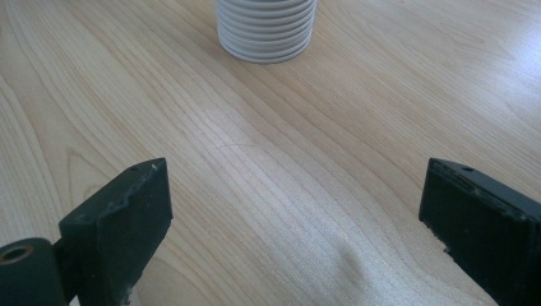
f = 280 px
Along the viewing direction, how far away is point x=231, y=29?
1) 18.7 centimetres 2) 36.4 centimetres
1) 18.7 centimetres
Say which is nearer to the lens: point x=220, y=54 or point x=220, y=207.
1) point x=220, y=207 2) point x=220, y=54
1) point x=220, y=207
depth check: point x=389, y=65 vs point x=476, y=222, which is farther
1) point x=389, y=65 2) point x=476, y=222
1) point x=389, y=65
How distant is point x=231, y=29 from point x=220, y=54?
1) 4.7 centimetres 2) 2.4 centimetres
2) 2.4 centimetres
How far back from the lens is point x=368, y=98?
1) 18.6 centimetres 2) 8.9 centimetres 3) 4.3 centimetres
1) 18.6 centimetres
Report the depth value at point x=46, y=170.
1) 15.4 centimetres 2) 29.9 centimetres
1) 15.4 centimetres
